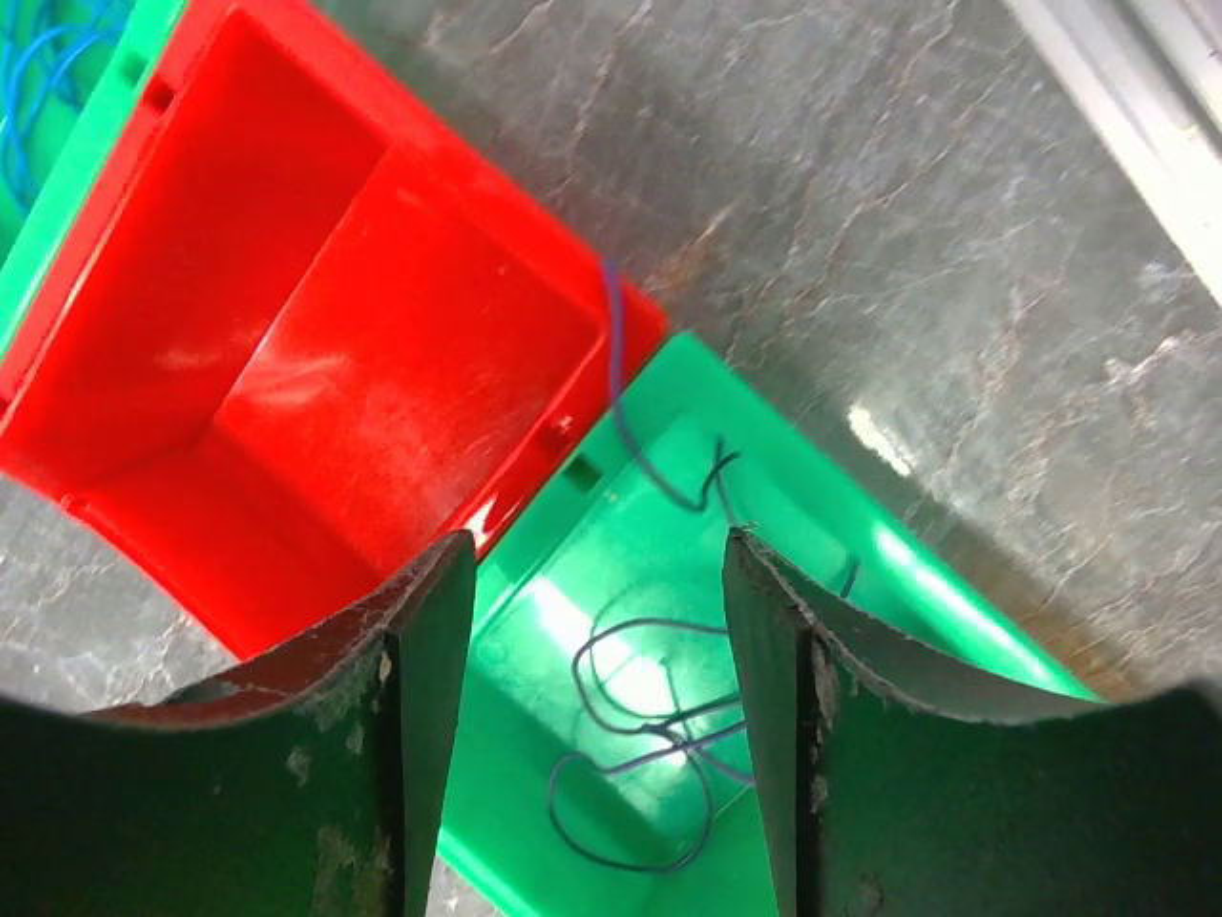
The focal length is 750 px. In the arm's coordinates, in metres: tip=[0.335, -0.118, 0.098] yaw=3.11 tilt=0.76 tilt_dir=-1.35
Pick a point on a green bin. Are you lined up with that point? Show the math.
Green bin: pixel (600, 553)
Going straight down, the gripper lands at: (660, 480)
Offset right in the picture ~ -0.019 m
Offset up in the picture ~ -0.024 m
Picture right, in the arm's axes = (cos(yaw), sin(yaw)) = (cos(3.11), sin(3.11)) = (-1.000, 0.032)
Picture up, in the arm's axes = (-sin(yaw), cos(yaw)) = (-0.032, -1.000)
Move = offset right * picture right + offset up * picture up = -0.019 * (-1.000, 0.032) + (-0.024) * (-0.032, -1.000) = (0.020, 0.023) m
New position = tip + move = (0.335, -0.118) + (0.020, 0.023) = (0.355, -0.095) m
Length of the move = sqrt(0.020**2 + 0.023**2) = 0.030 m
Lined up (within 0.02 m)? 0.030 >= 0.02, so no
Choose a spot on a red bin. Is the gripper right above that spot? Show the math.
Red bin: pixel (308, 352)
Going straight down, the gripper lands at: (660, 480)
Offset right in the picture ~ -0.117 m
Offset up in the picture ~ 0.040 m
Picture right, in the arm's axes = (cos(yaw), sin(yaw)) = (cos(3.11), sin(3.11)) = (-1.000, 0.032)
Picture up, in the arm's axes = (-sin(yaw), cos(yaw)) = (-0.032, -1.000)
Move = offset right * picture right + offset up * picture up = -0.117 * (-1.000, 0.032) + 0.040 * (-0.032, -1.000) = (0.116, -0.044) m
New position = tip + move = (0.335, -0.118) + (0.116, -0.044) = (0.451, -0.162) m
Length of the move = sqrt(0.116**2 + (-0.044)**2) = 0.124 m
Lined up (within 0.02 m)? 0.124 >= 0.02, so no
